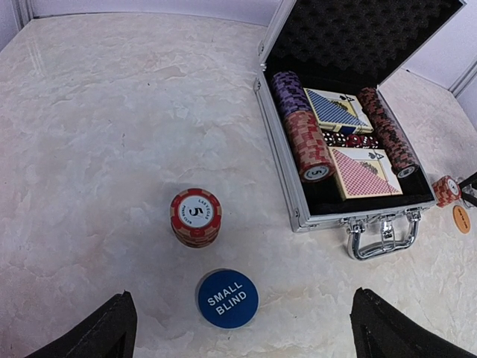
Left or right of the claw is the case handle @ 388,245? right
how much further does the gripper need to advance to be level with the blue button @ 227,296
Report lengths in inches. Roughly is fine. Just the number. 3
For this frame, decide whether the end effector is aligned with the blue button @ 227,296 to within 2 inches. (Y/N) N
